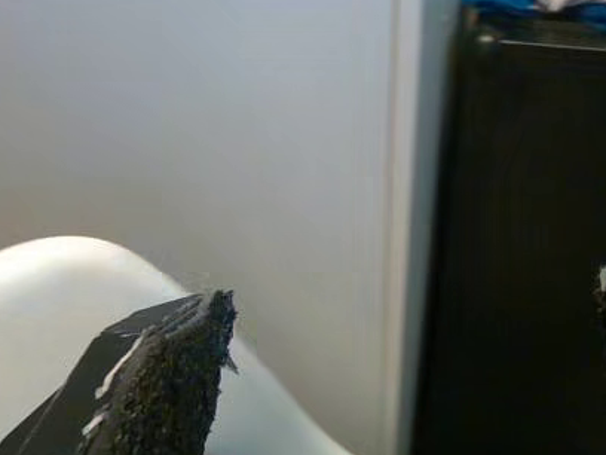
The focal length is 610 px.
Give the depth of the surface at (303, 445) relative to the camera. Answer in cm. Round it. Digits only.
53

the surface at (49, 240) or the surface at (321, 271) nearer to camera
surface at (49, 240)

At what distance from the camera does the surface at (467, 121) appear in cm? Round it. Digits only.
52

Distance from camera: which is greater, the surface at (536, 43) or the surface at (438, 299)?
surface at (438, 299)

